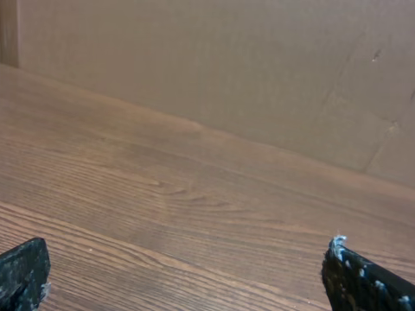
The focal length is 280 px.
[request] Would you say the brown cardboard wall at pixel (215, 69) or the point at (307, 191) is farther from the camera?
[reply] the brown cardboard wall at pixel (215, 69)
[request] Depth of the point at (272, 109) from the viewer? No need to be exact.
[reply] 60 centimeters
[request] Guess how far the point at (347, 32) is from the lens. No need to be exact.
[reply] 52 centimeters
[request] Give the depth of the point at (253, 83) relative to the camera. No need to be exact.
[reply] 58 centimeters
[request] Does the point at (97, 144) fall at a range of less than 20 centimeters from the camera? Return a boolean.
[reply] false
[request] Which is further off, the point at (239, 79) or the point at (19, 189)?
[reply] the point at (239, 79)
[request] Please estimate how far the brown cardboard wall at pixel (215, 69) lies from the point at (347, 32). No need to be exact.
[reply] 25 centimeters
